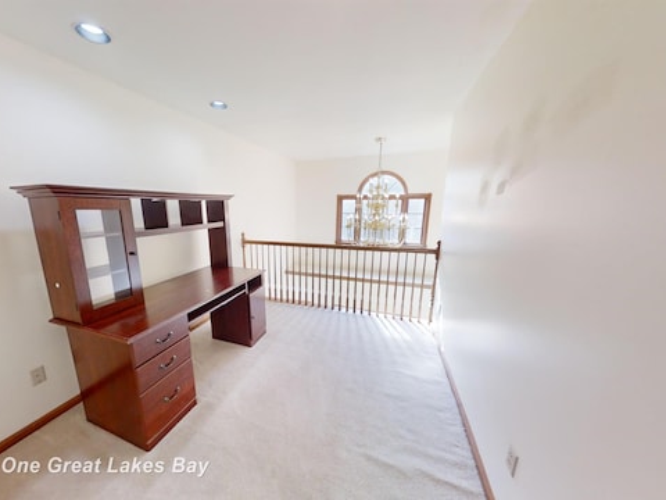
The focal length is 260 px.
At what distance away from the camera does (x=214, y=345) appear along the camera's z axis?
269 centimetres

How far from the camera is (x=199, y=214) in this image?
2.43 m

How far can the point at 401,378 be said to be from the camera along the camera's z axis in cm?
242

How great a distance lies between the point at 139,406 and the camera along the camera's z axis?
145 cm

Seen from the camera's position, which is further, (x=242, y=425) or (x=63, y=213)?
(x=242, y=425)

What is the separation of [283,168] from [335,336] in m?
3.73

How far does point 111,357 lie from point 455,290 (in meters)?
2.67

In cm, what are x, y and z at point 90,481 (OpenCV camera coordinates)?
(-138, 130, 130)

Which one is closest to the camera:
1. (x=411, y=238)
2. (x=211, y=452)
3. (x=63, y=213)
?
(x=63, y=213)

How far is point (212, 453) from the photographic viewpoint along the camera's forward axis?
60.8 inches

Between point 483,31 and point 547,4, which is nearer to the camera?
point 547,4

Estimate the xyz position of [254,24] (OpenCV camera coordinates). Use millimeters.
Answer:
(-467, -1273, 1431)

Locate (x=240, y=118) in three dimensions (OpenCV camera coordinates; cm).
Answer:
(-110, -150, 288)

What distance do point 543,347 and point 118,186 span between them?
2.98 metres

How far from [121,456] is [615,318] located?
244cm

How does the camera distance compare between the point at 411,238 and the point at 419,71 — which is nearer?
the point at 419,71

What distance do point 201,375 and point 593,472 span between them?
2404mm

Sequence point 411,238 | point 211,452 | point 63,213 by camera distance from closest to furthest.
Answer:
point 63,213
point 211,452
point 411,238

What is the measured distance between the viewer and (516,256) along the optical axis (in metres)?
1.43

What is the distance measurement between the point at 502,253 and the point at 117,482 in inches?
98.5

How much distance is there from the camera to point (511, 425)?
1359 millimetres

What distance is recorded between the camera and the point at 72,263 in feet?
4.36

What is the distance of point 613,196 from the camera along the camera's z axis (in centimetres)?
87
